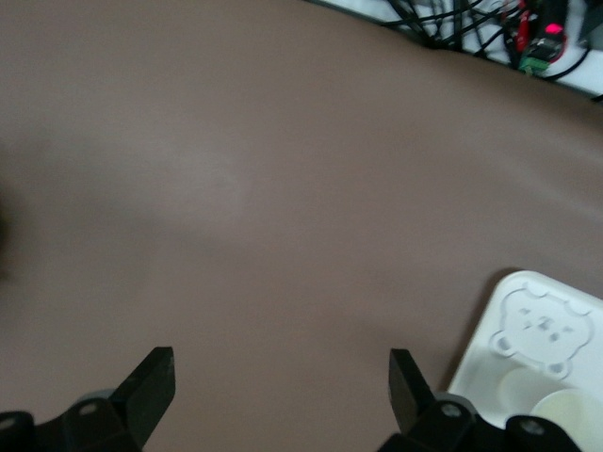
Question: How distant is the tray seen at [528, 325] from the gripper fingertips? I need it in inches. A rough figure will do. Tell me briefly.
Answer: 14 inches in a straight line.

